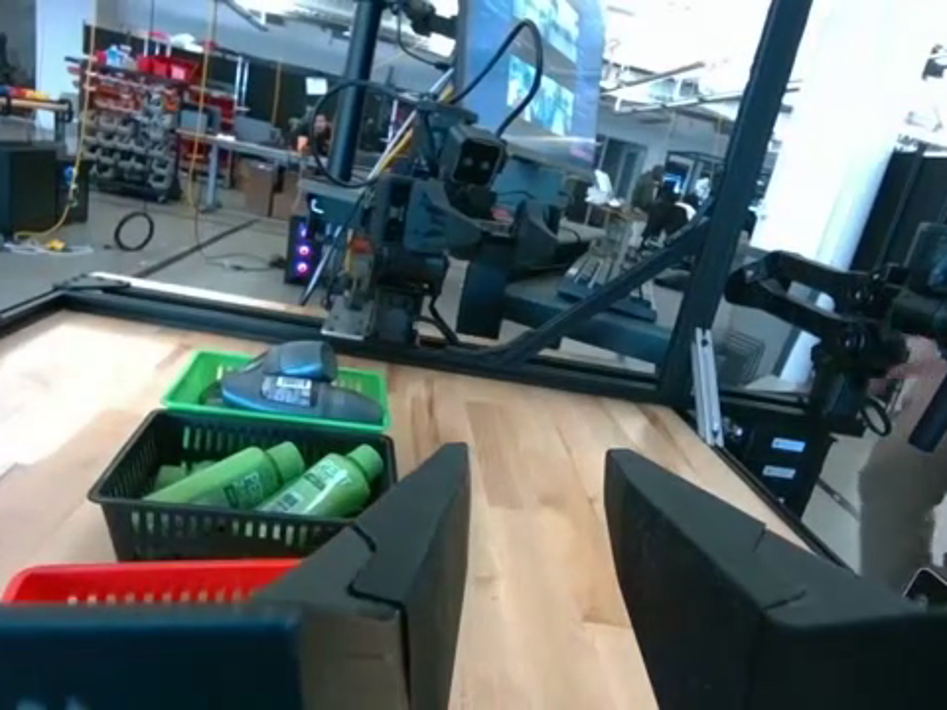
Give me the side offset to the green PERT bottle at pixel (328, 494), measured from the fingertips.
A. 9.3 centimeters right B. 9.3 centimeters left
B. 9.3 centimeters left
Figure out the distance from the fingertips to the green tray at pixel (210, 363).
A. 66.9 centimeters B. 40.5 centimeters
B. 40.5 centimeters
In the camera's picture, would you move the gripper up or down to point at the green PERT bottle at pixel (328, 494)?
A. down B. up
A. down
